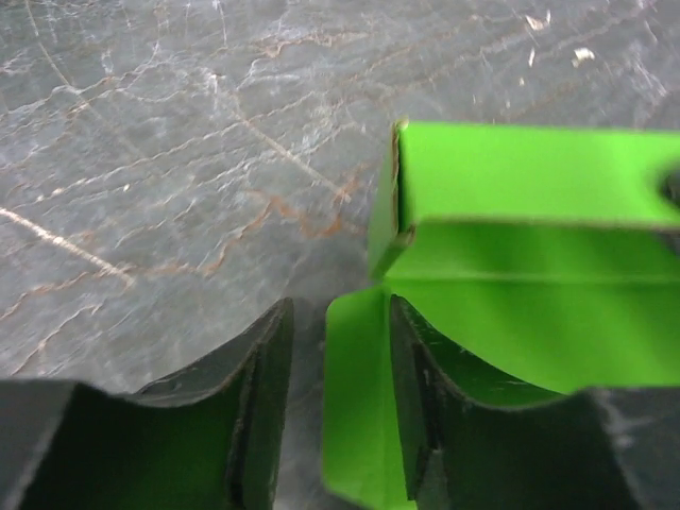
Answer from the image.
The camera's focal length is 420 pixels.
**What depth would a depth sensor at the camera report for the spot at (448, 295) (cm)?**
The spot at (448, 295) sits 15.5cm from the camera.

**how far away is the spot at (352, 332) from the camera in this shot
Answer in cm.**
In this image, the depth of the spot at (352, 332) is roughly 15.2cm.

**Which is the closer of the two, the spot at (658, 31) or the spot at (117, 488)?**
From the camera's viewpoint, the closer of the spot at (658, 31) and the spot at (117, 488) is the spot at (117, 488).

**What's the distance from my viewpoint to the spot at (338, 486) (cm)?**
Looking through the camera, the spot at (338, 486) is about 13.9cm away.

**how far away is the spot at (157, 52) from the camera in this shot
Answer in cm.**
By my estimate, the spot at (157, 52) is 17.8cm from the camera.

**how far apart the spot at (658, 31) and the spot at (157, 52)
Answer in cm.**
Taking depth into account, the spot at (658, 31) and the spot at (157, 52) are 21.9cm apart.

**How far off is the spot at (162, 210) from whoever took this picture (cm)?**
From the viewpoint of this photo, the spot at (162, 210) is 16.3cm away.

